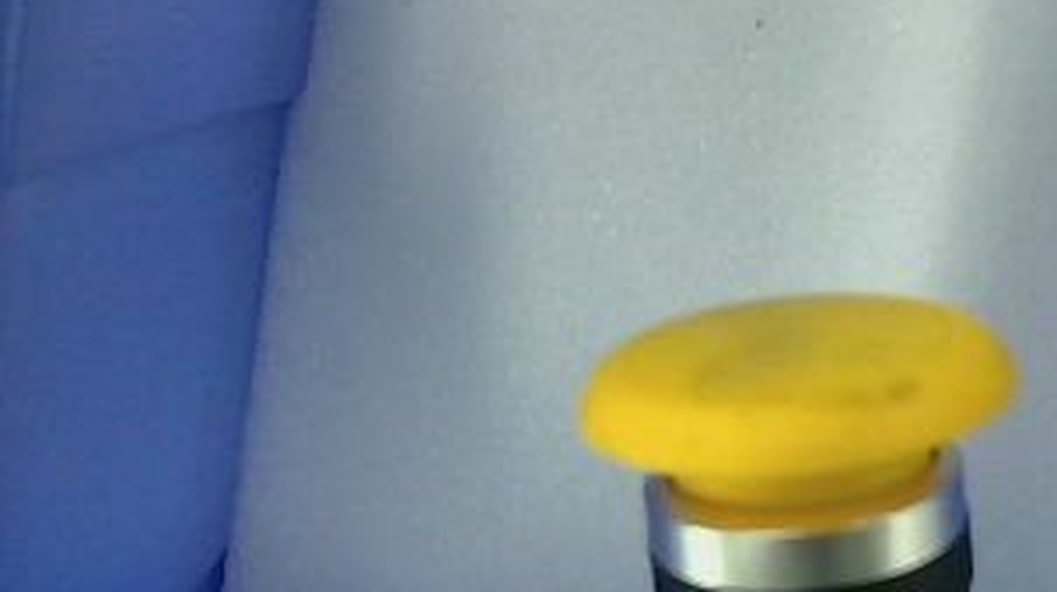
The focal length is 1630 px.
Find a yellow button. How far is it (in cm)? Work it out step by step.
Pixel: (785, 411)
Edge pixels: (582, 409), (999, 409)
Size in pixels = 999 − 582 = 417 px
True size ≈ 3.9 cm
Depth = focal length × true size / size in pixels = 1630 × 3.9 / 417 = 15.2 cm
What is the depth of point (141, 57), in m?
0.173
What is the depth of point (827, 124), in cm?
24.9
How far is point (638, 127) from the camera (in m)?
0.248
